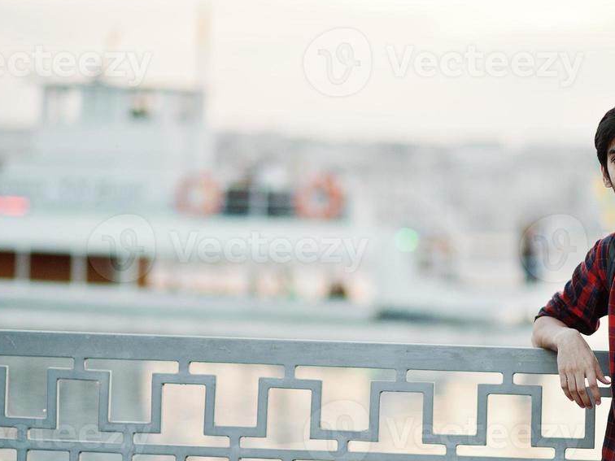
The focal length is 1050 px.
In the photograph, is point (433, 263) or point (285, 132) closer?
point (433, 263)

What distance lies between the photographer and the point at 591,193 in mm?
63535

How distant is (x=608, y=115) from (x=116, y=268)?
1564cm

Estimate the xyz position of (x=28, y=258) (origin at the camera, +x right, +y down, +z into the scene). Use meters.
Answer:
(-4.55, 0.46, 17.53)

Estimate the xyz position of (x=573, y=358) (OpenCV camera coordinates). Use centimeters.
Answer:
(63, 30, 242)

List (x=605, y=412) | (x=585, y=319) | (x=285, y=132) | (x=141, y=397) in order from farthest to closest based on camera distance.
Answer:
(x=285, y=132), (x=141, y=397), (x=605, y=412), (x=585, y=319)

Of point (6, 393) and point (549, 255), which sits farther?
point (549, 255)

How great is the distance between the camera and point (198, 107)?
19.9m

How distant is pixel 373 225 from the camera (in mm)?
16956

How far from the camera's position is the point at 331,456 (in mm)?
2724

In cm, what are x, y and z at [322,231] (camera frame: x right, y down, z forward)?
(24, 1, 1650)

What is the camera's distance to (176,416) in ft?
36.5

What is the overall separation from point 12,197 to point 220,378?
6.72 metres

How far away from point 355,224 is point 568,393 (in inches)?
572

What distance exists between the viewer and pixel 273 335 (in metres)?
16.0

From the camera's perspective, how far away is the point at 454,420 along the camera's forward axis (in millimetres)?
10597

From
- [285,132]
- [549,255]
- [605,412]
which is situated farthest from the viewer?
[285,132]

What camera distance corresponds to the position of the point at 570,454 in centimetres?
1083

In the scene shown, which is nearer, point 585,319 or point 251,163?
point 585,319

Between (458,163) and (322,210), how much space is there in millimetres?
51891

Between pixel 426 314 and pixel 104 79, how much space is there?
24.5 feet

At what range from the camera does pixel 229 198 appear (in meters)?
17.5

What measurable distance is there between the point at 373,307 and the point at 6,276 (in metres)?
6.28
